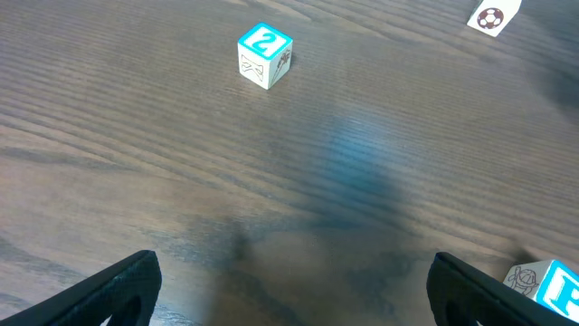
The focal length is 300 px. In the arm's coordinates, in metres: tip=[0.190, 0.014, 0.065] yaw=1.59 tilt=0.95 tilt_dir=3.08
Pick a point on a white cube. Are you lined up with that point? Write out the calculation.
White cube: pixel (264, 45)
Going straight down, the gripper lands at: (274, 289)
Offset right in the picture ≈ -0.014 m
Offset up in the picture ≈ 0.155 m
Picture right, in the arm's axes = (cos(yaw), sin(yaw)) = (cos(1.59), sin(1.59)) = (-0.019, 1.000)
Picture up, in the arm's axes = (-sin(yaw), cos(yaw)) = (-1.000, -0.019)
Move = offset right · picture right + offset up · picture up = -0.014 · (-0.019, 1.000) + 0.155 · (-1.000, -0.019) = (-0.155, -0.017) m
New position = tip + move = (0.190, 0.014) + (-0.155, -0.017) = (0.035, -0.003) m
Distance to move = √((-0.155)² + (-0.017)²) = 0.156 m
Lined up (within 0.02 m)? 0.156 ≥ 0.02, so no
